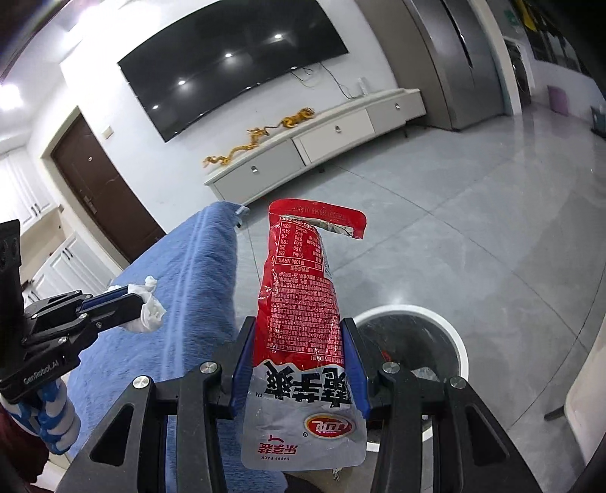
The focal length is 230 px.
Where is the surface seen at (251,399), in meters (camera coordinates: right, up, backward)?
(-0.020, -0.057, -0.086)

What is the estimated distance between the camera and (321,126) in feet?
4.504

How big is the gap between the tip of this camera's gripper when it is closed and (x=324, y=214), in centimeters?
6.6

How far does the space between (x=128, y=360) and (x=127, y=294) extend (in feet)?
0.771

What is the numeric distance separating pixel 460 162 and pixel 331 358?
4.819 ft

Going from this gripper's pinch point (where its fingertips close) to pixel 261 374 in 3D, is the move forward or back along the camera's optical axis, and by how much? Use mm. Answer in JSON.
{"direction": "back", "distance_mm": 36}

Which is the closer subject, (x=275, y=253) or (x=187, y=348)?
(x=275, y=253)

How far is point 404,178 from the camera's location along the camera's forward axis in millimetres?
1153

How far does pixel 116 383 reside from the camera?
0.238 metres

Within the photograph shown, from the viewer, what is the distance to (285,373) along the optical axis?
0.094 meters

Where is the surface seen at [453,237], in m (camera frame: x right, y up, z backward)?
(0.576, 0.098, -0.731)

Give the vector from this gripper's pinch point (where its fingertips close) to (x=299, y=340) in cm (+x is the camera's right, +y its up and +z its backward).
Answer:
(-0.1, 0.2, 2.8)

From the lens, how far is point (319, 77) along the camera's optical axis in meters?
1.382

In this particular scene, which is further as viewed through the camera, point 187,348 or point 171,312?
point 171,312

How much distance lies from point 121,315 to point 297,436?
5.44 inches

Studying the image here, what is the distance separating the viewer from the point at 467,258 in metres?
0.645

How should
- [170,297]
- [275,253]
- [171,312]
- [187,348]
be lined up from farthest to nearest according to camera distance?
[170,297], [171,312], [187,348], [275,253]

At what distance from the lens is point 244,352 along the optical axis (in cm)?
8.8

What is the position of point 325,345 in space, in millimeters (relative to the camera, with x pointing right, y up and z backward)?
(12, -37, -102)

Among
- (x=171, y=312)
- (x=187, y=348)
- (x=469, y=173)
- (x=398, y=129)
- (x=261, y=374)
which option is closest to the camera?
(x=261, y=374)

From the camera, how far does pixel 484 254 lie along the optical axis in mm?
616

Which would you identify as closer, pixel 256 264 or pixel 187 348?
pixel 187 348

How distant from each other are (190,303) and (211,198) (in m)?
1.632

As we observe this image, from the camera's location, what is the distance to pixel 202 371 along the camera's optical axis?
73mm

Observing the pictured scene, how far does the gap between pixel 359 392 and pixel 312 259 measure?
6.8cm

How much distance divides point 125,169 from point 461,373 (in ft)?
7.046

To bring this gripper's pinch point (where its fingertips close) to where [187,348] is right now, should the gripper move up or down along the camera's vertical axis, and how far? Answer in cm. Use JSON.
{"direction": "down", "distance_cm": 5.9}
